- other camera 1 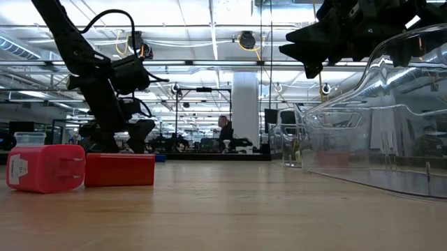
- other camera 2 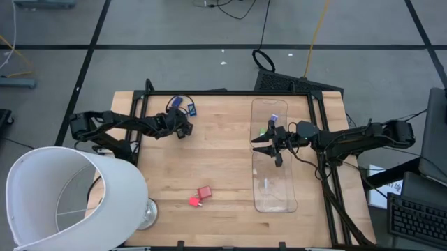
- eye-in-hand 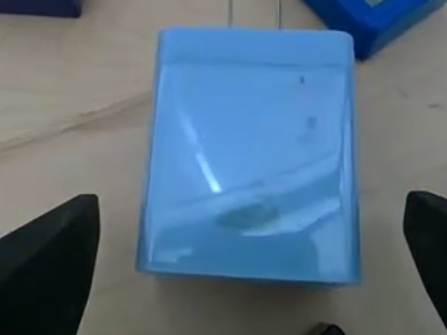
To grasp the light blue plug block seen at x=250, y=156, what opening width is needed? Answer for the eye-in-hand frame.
I'd estimate 4.5 cm.
